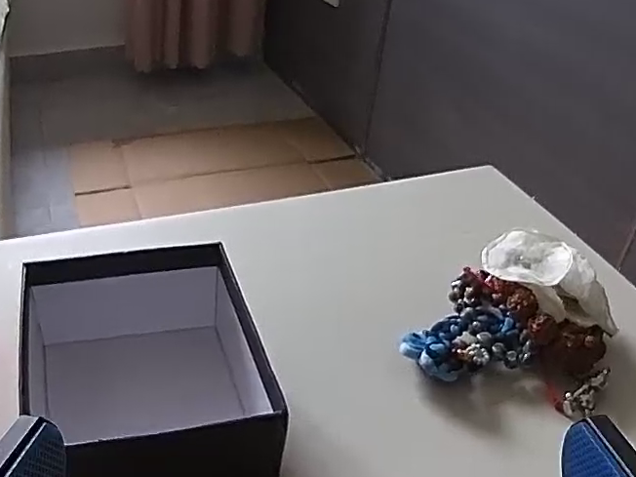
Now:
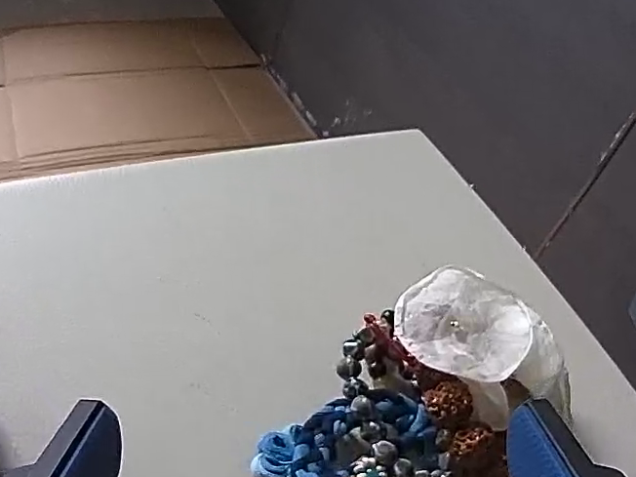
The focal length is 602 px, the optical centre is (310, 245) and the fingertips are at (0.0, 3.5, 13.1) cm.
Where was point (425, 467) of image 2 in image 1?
[514, 351]
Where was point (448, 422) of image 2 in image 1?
[523, 313]
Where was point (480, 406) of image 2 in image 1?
[543, 302]
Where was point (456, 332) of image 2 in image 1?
[522, 263]
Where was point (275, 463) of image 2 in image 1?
[415, 345]
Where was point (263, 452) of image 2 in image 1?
[406, 341]
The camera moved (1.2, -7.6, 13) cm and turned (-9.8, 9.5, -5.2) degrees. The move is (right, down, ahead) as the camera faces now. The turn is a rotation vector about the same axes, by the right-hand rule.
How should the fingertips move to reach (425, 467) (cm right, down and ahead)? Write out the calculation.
Same point in image 1: (514, 351)
Lens distortion: large, but it has little effect on this depth
With the camera's turn undone = (514, 351) rotated by (9.8, -9.5, 5.2) degrees = (400, 257)
Shift in y = 257 - 467 = -210 px
Pixels from centre = 257 - 245 = 12 px
Depth = (focal length × move down - pixels from centre × move ahead) / shift = (602 × (-7.6) - 12 × 13) / (-210) = (-4575.2 - 156) / (-210) = -4731.2 / (-210) = 22.5 cm
Right of the camera ≈ 4.6 cm
Down from the camera ≈ 8.9 cm
From the fingertips = (right, down, depth) - fingertips = (4.6, 8.9, 22.5) - (0.0, 3.5, 13.1) = (4.6, 5.4, 9.4) cm
Is that point where the fingertips would close? no
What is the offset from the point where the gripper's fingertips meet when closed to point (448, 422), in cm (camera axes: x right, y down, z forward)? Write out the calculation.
Same point in image 1: (523, 313)
Lens distortion: small
With the camera's turn undone = (523, 313) rotated by (9.8, -9.5, 5.2) degrees = (413, 223)
Shift in y = 223 - 422 = -199 px
Pixels from centre = 223 - 245 = -22 px
Depth = (focal length × move down - pixels from centre × move ahead) / shift = (602 × (-7.6) - (-22) × 13) / (-199) = (-4575.2 - (-286)) / (-199) = -4289.2 / (-199) = 21.6 cm
Right of the camera ≈ 5.2 cm
Down from the camera ≈ 6.7 cm
From the fingertips = (right, down, depth) - fingertips = (5.2, 6.7, 21.6) - (0.0, 3.5, 13.1) = (5.2, 3.2, 8.5) cm
Is that point where the fingertips would close? no
